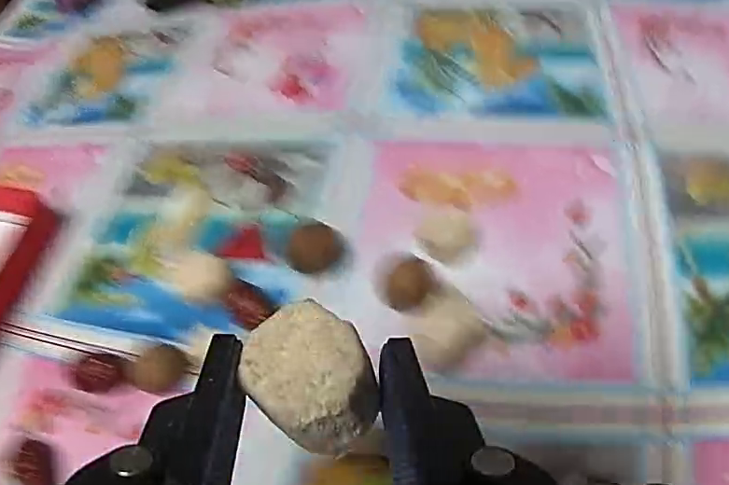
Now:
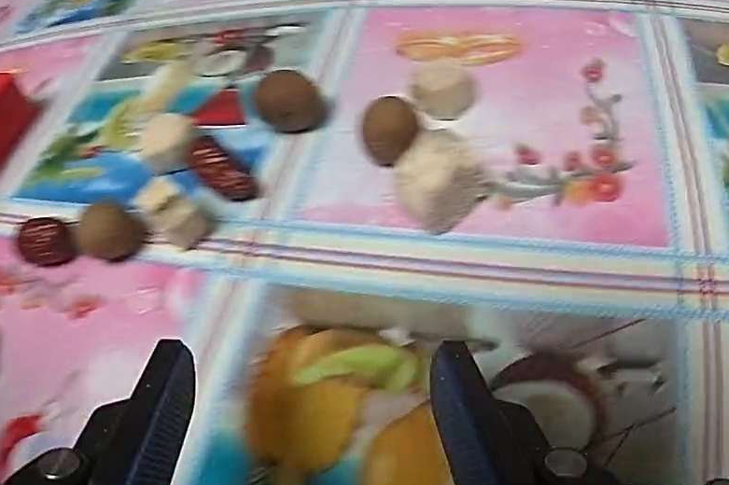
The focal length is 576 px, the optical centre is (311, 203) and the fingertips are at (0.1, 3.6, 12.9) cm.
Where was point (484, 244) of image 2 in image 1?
[484, 385]
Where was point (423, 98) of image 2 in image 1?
[430, 249]
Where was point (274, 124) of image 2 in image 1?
[297, 266]
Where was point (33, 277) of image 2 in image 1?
[86, 402]
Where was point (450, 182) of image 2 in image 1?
[457, 334]
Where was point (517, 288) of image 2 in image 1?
[510, 423]
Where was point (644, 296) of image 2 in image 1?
[614, 425]
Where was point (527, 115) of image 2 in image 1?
[520, 261]
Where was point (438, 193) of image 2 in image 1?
[447, 345]
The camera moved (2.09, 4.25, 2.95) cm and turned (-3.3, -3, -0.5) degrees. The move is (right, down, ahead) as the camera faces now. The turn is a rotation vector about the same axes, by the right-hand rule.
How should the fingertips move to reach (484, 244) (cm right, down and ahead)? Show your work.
Same point in image 1: (484, 385)
Lens distortion: too large to triangulate
Depth ~ 16.2 cm
Right of the camera = (x - centre x) * depth / focal length = (484 - 311) * 16.2 / 576 = 4.9 cm
Down from the camera = (y - centre y) * depth / focal length = (244 - 203) * 16.2 / 576 = 1.2 cm
Offset = (right, down, depth) - fingertips = (4.9, 1.2, 16.2) - (0.1, 3.6, 12.9) = (4.8, -2.4, 3.3) cm
Would closing now pinch that exact spot? no
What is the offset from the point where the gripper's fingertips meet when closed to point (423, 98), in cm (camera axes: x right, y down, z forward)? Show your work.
Same point in image 1: (430, 249)
Lens distortion: small
Without the rotation = (430, 249) rotated by (3.3, 3, 0.5) degrees = (461, 217)
Parallax in y = 217 - 98 = 119 px
Pixels from centre = 217 - 203 = 14 px
Depth = (focal length * move down - pixels from centre * move ahead) / parallax = (576 * 4.25 - 14 * 2.95) / 119 = (2448 - 41.3) / 119 = 2406.7 / 119 = 20.2 cm
Right of the camera = (x - centre x) * depth / focal length = (423 - 311) * 20.2 / 576 = 3.9 cm
Down from the camera = (y - centre y) * depth / focal length = (98 - 203) * 20.2 / 576 = -3.7 cm
Offset = (right, down, depth) - fingertips = (3.9, -3.7, 20.2) - (0.1, 3.6, 12.9) = (3.8, -7.3, 7.3) cm
Would closing now pinch that exact spot? no
